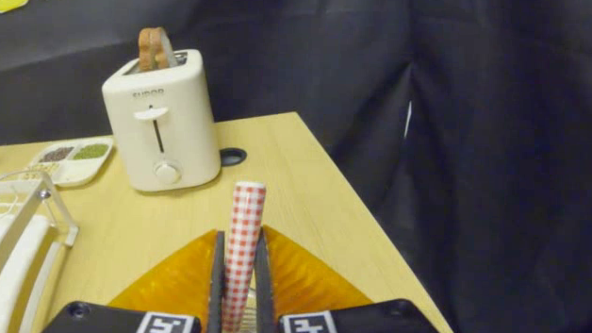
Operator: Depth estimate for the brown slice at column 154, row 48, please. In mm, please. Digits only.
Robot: 343
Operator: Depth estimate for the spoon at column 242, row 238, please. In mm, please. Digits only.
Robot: 125
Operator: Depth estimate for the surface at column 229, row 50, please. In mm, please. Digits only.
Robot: 599
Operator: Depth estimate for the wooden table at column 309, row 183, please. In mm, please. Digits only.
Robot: 382
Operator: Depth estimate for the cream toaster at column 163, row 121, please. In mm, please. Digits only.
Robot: 310
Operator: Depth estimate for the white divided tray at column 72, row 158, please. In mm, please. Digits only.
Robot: 424
